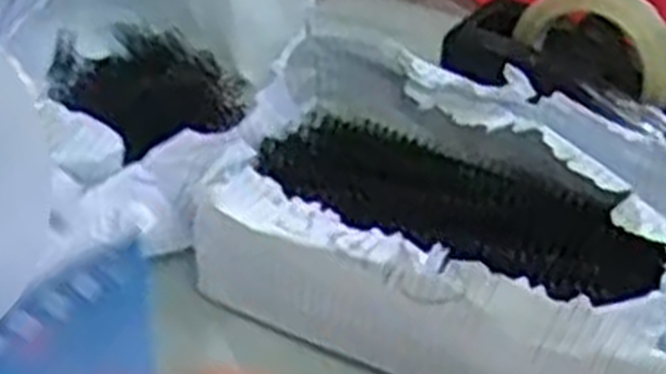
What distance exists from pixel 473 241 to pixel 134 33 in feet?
1.24

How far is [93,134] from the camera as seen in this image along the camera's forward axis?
0.62m

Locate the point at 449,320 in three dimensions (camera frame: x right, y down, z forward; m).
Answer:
(0.051, 0.059, 0.502)

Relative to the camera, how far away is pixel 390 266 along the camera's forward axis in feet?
1.70

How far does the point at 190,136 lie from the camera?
64.7cm

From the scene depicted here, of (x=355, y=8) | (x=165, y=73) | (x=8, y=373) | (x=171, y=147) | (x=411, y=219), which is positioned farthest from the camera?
(x=355, y=8)

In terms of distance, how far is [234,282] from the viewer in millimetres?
592

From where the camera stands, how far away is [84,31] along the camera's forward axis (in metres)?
0.85

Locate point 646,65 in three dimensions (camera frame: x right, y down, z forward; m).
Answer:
(0.184, -0.071, 0.665)

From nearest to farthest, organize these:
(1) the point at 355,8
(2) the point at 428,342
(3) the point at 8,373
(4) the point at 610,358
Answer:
(3) the point at 8,373
(4) the point at 610,358
(2) the point at 428,342
(1) the point at 355,8

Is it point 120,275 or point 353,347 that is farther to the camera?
point 353,347

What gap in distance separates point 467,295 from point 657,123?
228 millimetres

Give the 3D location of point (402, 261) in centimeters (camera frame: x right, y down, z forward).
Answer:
(3.1, 3.3, 51.6)

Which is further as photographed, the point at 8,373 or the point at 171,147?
the point at 171,147

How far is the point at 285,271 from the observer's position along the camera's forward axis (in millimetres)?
561

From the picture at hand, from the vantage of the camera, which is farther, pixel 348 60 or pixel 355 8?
pixel 355 8

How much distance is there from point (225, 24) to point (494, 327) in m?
0.40

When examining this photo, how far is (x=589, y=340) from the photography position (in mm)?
472

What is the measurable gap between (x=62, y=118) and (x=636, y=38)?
0.33 meters

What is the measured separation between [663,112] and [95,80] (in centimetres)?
37.4

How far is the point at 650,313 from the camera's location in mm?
506

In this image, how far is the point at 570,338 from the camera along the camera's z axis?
47.6 centimetres

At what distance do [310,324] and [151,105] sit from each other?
10.90 inches
